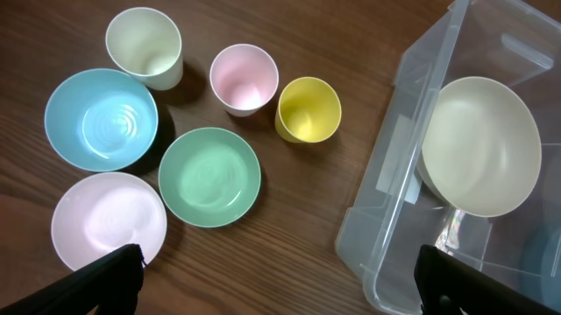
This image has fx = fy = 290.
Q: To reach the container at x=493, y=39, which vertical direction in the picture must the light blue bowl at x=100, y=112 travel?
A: Up
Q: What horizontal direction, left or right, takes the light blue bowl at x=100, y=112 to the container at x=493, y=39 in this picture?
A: Right
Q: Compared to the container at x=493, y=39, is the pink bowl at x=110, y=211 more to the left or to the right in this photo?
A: Left
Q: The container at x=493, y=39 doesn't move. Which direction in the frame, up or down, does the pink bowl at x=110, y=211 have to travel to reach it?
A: Up
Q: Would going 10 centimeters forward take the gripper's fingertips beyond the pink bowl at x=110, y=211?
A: No
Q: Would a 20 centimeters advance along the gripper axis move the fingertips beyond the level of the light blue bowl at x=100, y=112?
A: No
